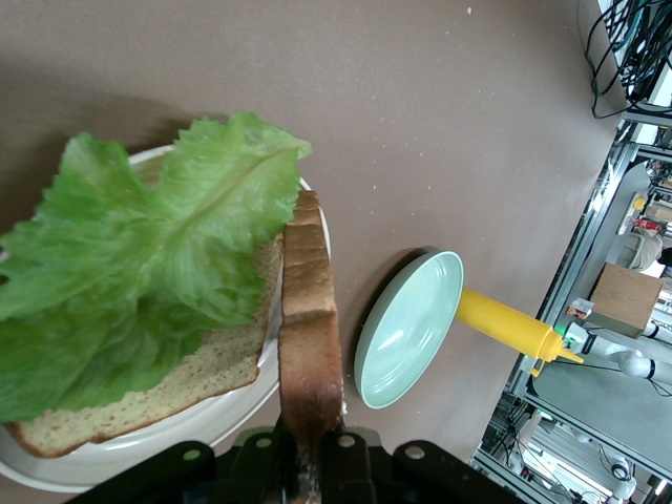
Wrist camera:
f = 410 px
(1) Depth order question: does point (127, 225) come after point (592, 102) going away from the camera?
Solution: Nope
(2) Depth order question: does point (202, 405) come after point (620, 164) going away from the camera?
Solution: Nope
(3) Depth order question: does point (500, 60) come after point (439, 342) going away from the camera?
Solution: Nope
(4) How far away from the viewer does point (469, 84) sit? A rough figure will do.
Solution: About 41cm
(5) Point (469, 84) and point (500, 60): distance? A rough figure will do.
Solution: About 6cm
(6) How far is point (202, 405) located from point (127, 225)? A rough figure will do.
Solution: About 16cm
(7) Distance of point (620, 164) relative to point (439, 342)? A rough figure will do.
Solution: About 163cm
